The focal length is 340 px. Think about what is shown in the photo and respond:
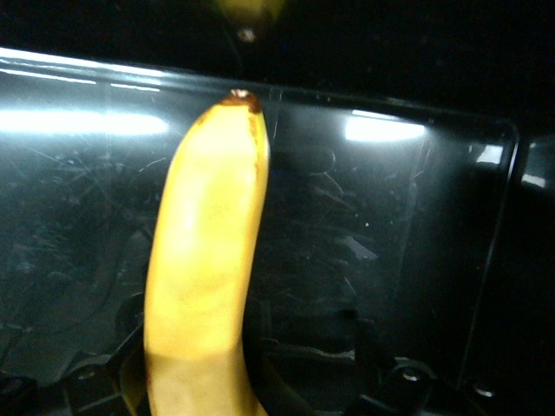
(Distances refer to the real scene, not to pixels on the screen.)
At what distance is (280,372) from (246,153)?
106mm

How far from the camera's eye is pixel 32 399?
0.322ft

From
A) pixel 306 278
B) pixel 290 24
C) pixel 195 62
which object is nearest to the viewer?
pixel 290 24

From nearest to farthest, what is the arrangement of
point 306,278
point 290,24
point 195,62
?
point 290,24 < point 195,62 < point 306,278

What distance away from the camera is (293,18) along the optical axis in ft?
0.330

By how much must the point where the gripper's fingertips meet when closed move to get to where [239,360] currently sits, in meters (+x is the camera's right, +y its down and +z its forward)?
(-0.005, -0.007, -0.041)

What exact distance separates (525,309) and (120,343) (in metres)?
0.176

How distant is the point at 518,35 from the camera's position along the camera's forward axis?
0.095 m

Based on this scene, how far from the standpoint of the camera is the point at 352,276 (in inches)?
5.87

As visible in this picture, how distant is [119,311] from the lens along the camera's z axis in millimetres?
152

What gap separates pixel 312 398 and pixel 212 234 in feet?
0.338

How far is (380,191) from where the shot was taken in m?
0.143

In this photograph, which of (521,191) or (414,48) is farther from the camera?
(521,191)

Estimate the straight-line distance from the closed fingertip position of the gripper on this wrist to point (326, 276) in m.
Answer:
0.048

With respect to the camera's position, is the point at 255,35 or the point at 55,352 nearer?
the point at 255,35

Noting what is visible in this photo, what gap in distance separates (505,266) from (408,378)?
0.239 feet

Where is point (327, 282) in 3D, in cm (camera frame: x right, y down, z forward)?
(2.1, 3.1, 15.0)

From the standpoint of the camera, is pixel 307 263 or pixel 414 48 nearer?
pixel 414 48

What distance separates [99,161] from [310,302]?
0.361 feet

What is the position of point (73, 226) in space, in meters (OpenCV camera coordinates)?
(-0.090, 0.007, 0.145)

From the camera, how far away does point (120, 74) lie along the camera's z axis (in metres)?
0.134

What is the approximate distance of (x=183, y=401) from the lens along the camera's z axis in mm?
117

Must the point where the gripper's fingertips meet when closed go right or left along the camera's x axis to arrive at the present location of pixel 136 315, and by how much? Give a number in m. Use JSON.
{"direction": "left", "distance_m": 0.055}

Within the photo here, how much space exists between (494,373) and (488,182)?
0.083 meters

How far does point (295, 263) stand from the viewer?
0.487 feet

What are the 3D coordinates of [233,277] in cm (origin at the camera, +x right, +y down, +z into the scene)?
(-1.6, 2.2, 11.3)

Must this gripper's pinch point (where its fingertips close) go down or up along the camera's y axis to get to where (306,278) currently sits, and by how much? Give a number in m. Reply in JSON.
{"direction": "up", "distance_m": 0.032}
